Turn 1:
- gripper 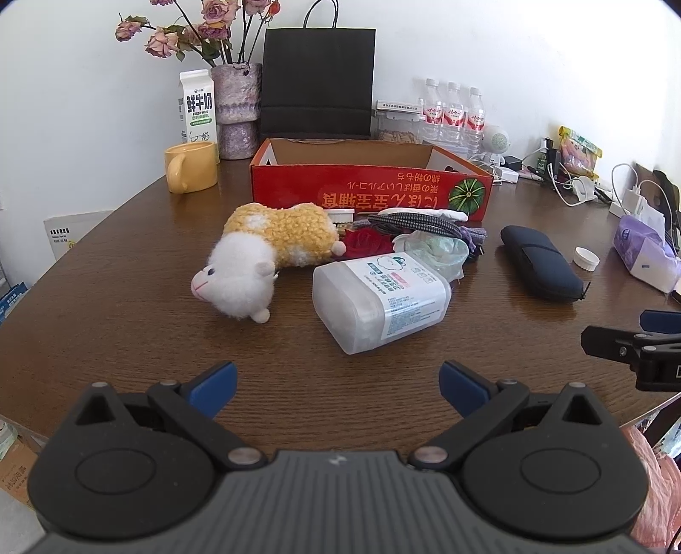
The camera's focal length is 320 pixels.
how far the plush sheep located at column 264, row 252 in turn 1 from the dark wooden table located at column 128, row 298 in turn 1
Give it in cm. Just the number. 14.4
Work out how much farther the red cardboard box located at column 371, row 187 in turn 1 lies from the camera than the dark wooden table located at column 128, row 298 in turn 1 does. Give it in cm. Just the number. 13.6
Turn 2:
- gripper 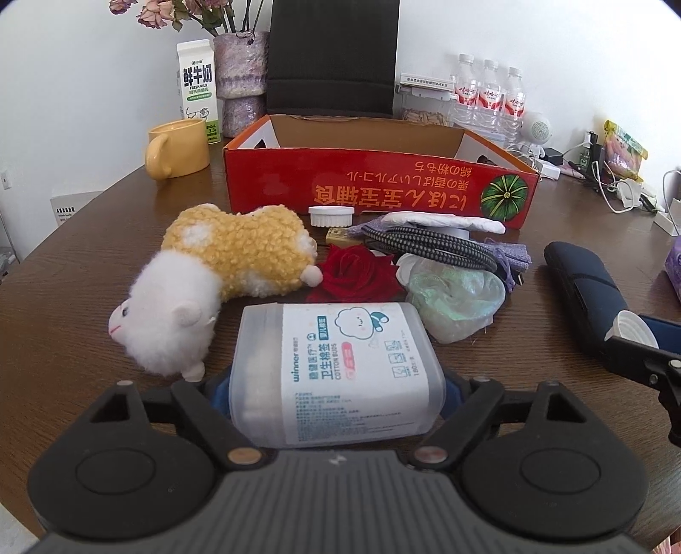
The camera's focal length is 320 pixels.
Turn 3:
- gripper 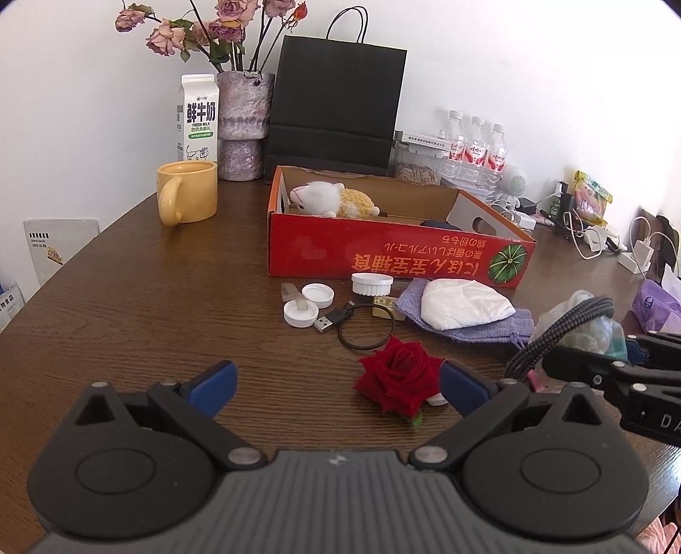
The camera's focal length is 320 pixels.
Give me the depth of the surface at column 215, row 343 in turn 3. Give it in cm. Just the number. 23.6
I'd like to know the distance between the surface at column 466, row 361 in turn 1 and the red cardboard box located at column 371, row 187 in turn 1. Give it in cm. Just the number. 25.3
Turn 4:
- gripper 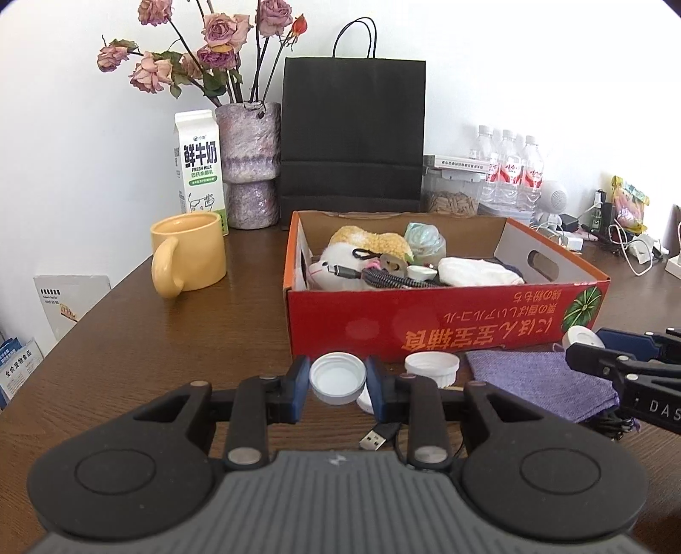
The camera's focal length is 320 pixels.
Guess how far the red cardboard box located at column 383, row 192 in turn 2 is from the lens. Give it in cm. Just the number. 29.6
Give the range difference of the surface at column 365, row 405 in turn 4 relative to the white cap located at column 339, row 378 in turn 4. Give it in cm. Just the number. 6.9
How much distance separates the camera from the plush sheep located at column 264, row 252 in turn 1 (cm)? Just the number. 23.9
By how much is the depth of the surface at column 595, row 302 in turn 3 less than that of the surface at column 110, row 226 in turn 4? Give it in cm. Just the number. 53.9
